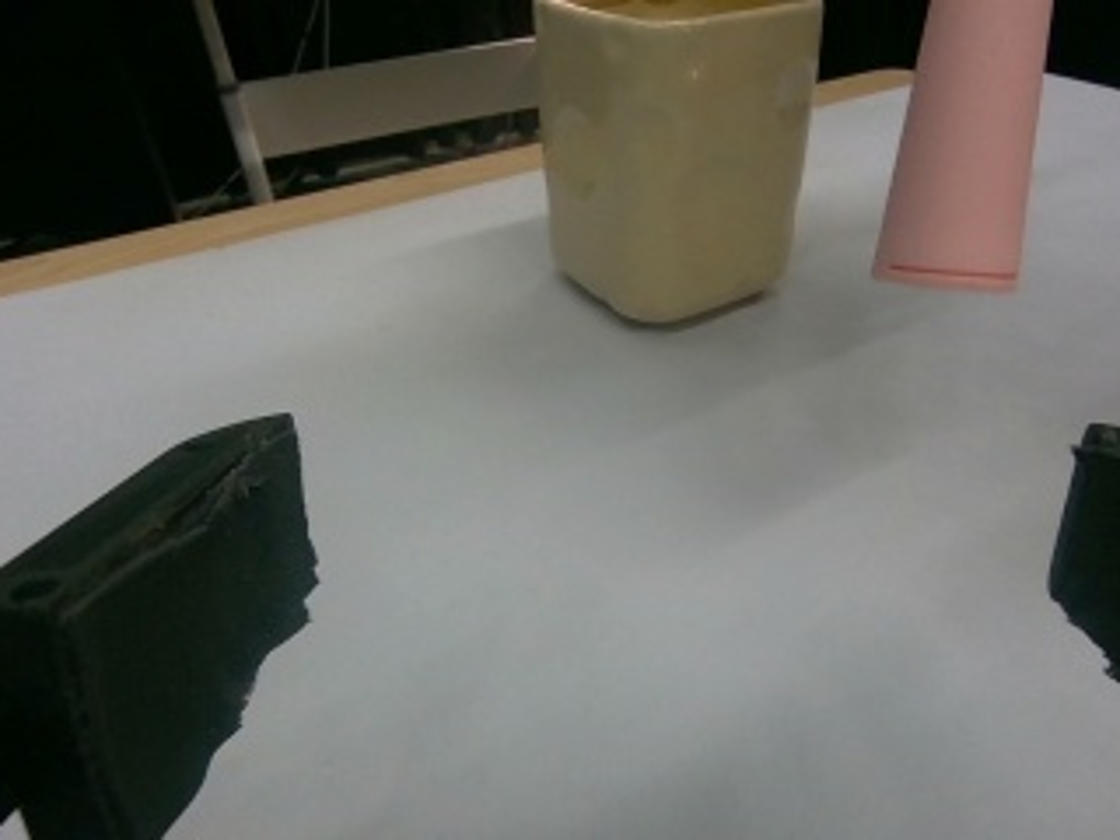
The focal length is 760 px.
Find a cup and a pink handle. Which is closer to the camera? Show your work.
Cup: pixel (677, 78), depth ≈ 23.8 cm
Pink handle: pixel (960, 176), depth ≈ 16.1 cm
Depths: 16.1 < 23.8
Closer to the camera: pink handle
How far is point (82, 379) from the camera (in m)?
0.281
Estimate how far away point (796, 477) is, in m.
0.234
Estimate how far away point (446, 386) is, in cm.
27.4
